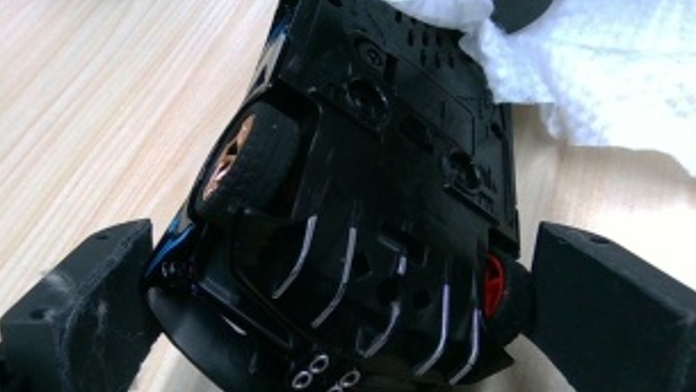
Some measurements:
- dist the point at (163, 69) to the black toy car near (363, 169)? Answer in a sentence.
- A string stretched from the point at (163, 69) to the black toy car near (363, 169) would measure 18.1 cm.
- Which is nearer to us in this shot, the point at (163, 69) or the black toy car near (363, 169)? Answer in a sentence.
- Of the point at (163, 69) and the black toy car near (363, 169), the lower depth value goes to the black toy car near (363, 169).
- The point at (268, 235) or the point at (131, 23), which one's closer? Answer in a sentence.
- Of the point at (268, 235) and the point at (131, 23), the one nearer the lens is the point at (268, 235).
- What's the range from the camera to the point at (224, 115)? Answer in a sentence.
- The range from the camera to the point at (224, 115) is 19.7 cm.
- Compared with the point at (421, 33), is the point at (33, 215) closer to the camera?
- no
